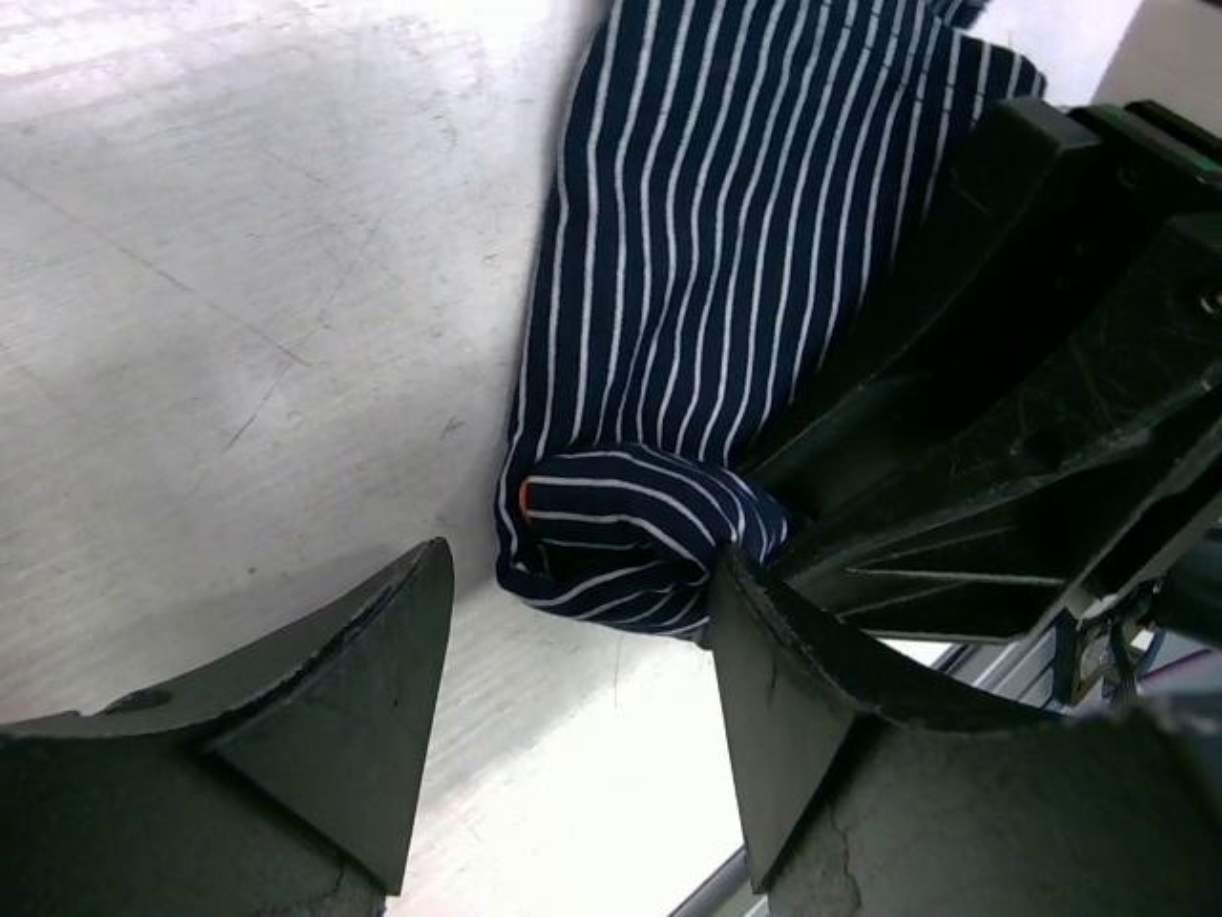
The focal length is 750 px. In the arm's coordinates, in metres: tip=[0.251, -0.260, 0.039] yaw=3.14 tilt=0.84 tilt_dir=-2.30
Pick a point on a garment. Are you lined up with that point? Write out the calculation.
Garment: pixel (753, 144)
Going straight down, the gripper lands at: (568, 545)
Error right in the picture ≈ 0.053 m
Error up in the picture ≈ 0.080 m
Picture right, in the arm's axes = (cos(yaw), sin(yaw)) = (cos(3.14), sin(3.14)) = (-1.000, 0.002)
Picture up, in the arm's axes = (-sin(yaw), cos(yaw)) = (-0.002, -1.000)
Move = error right · picture right + error up · picture up = 0.053 · (-1.000, 0.002) + 0.080 · (-0.002, -1.000) = (-0.053, -0.080) m
New position = tip + move = (0.251, -0.260) + (-0.053, -0.080) = (0.198, -0.340) m
Length of the move = √((-0.053)² + (-0.080)²) = 0.096 m
Lined up (within 0.02 m)? 0.096 ≥ 0.02, so no
